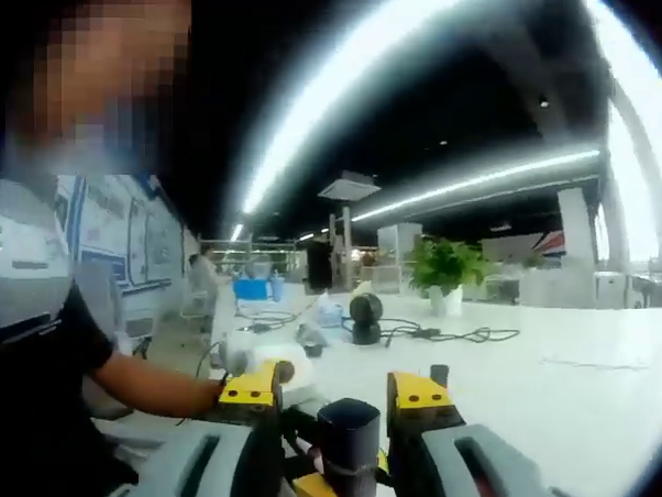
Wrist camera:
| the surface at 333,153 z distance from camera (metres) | 3.31 |
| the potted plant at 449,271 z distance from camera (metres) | 0.79 |
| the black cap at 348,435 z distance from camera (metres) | 0.09 |
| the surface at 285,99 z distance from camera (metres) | 2.11 |
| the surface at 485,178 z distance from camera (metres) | 3.36 |
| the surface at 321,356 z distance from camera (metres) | 0.51 |
